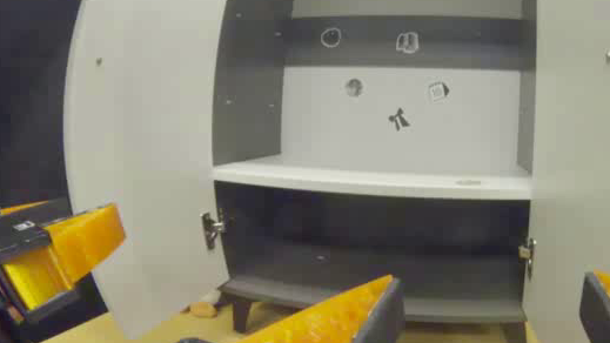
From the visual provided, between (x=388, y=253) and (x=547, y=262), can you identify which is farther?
(x=388, y=253)

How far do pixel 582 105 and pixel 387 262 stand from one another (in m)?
0.571

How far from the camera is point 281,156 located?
34.80 inches

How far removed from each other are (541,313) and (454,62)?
24.63 inches

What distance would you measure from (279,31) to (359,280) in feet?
2.073

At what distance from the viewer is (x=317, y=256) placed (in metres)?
0.795

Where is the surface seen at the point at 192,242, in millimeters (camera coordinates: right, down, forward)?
(-194, 127, 589)

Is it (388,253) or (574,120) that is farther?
(388,253)

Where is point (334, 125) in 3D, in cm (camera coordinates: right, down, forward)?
(6.8, -12.1, 87.9)

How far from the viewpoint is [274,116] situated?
873 millimetres

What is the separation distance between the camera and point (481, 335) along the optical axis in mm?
659

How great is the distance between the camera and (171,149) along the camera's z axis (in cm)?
55.4

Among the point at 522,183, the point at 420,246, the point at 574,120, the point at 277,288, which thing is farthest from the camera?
the point at 420,246

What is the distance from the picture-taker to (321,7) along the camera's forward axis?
875 millimetres

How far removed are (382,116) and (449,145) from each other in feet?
0.554

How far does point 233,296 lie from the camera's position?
2.152 ft

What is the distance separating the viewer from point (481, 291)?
570 millimetres

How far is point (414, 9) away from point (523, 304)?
747 mm

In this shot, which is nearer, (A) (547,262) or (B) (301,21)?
(A) (547,262)

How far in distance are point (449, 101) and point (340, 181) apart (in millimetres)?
387

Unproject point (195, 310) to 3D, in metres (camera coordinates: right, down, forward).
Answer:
(-0.267, 0.323, 0.739)

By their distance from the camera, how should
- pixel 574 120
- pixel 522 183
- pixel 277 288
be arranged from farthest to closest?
pixel 277 288
pixel 522 183
pixel 574 120

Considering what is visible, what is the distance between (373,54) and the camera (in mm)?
835
